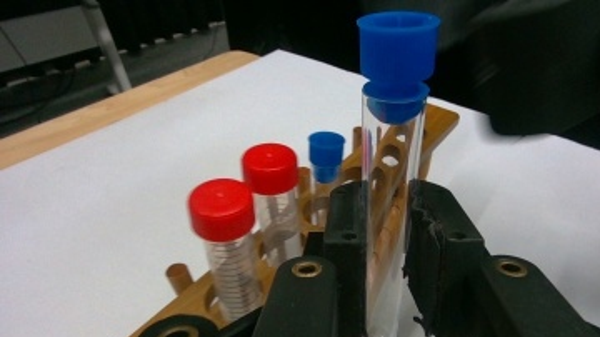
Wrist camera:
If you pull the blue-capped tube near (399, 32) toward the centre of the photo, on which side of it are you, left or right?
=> left
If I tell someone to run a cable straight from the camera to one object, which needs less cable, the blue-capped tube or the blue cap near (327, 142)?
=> the blue-capped tube
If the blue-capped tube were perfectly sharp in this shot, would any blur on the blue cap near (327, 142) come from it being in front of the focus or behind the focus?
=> behind the focus
